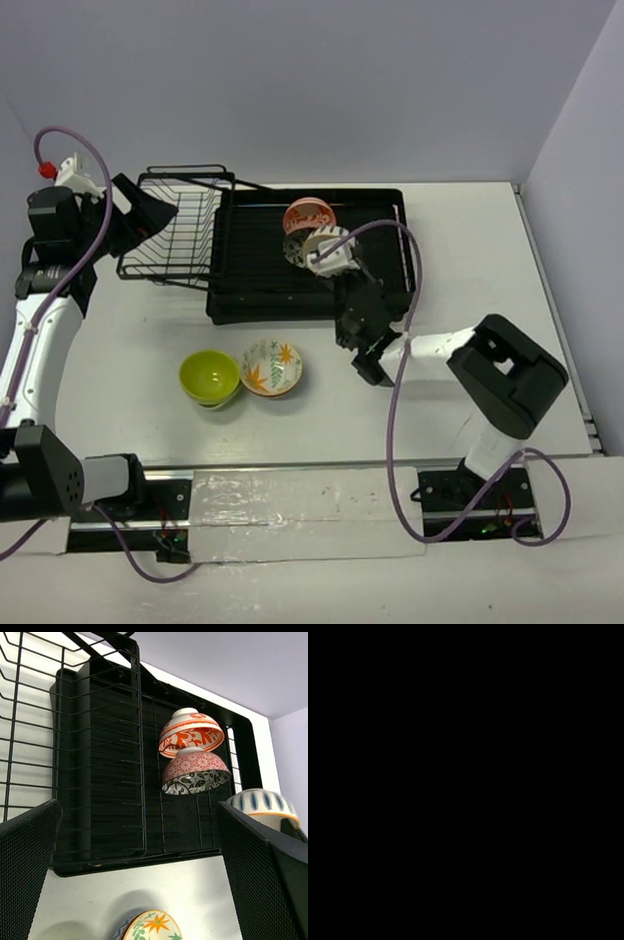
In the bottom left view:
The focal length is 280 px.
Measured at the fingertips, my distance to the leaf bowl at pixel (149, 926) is 14 in.
